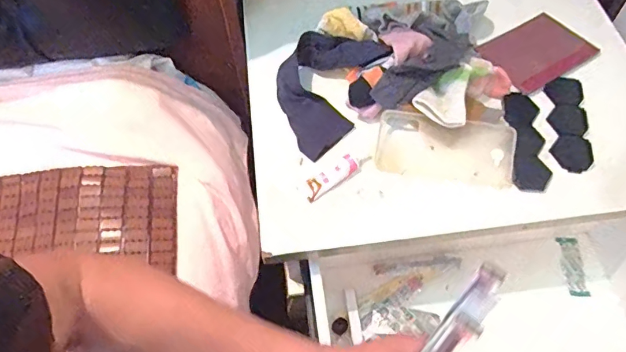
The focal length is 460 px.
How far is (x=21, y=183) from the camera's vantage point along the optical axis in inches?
25.69

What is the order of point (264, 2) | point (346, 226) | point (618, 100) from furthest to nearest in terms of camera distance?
point (264, 2) → point (618, 100) → point (346, 226)

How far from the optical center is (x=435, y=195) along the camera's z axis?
565 mm

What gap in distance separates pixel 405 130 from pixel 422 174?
6.9 centimetres

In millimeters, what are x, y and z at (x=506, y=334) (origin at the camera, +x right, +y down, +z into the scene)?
(272, 223, 650)

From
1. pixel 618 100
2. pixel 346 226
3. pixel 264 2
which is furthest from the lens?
pixel 264 2

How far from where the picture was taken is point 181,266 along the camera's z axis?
0.62m

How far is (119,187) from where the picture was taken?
0.65 metres

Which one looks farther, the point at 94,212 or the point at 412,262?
the point at 412,262

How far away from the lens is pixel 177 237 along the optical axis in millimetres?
631

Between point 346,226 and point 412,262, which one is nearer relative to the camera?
point 346,226

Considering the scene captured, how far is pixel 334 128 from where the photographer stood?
2.013 ft

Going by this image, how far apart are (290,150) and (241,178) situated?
0.19m

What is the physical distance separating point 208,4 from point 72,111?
0.26 m

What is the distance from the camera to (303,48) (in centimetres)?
64.3

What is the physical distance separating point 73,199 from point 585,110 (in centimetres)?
70.0

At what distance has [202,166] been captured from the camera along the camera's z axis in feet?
2.22

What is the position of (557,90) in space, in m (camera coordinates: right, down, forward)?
(0.336, -0.118, 0.635)

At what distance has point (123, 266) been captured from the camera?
37.7 cm

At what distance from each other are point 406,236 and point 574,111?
295 mm

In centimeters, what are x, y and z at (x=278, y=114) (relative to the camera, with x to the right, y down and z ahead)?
(-4.7, -8.3, 62.2)

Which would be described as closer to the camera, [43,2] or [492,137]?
[492,137]

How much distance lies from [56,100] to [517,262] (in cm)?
71.7
